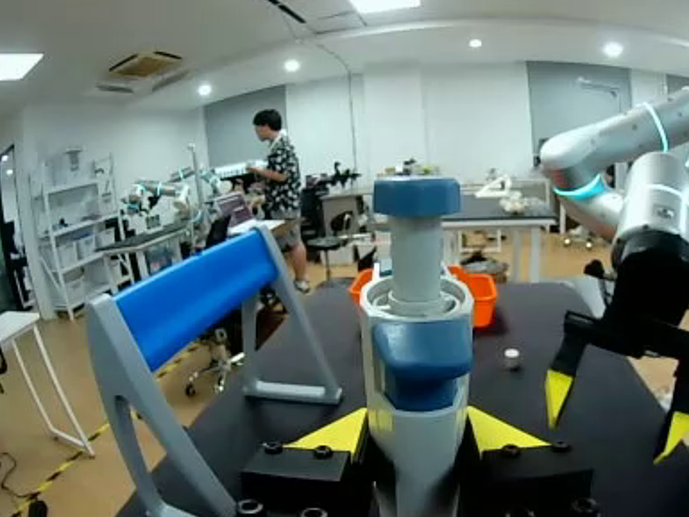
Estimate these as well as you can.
Q: What distance is pixel (641, 505) from the camera at in metres? Format: JSON
A: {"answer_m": 0.24}
Q: Pixel (283, 210) closer than pixel (493, 56)? Format: JSON
A: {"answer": true}
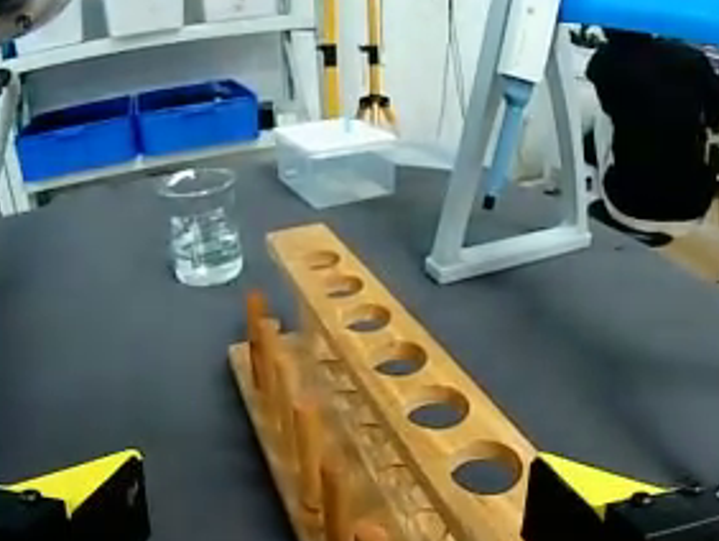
Q: What distance is pixel (608, 118) from the camera at in metres? Format: JSON
A: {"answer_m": 1.56}
Q: Pixel (174, 348) closer than pixel (284, 131)? Format: JSON
A: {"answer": true}
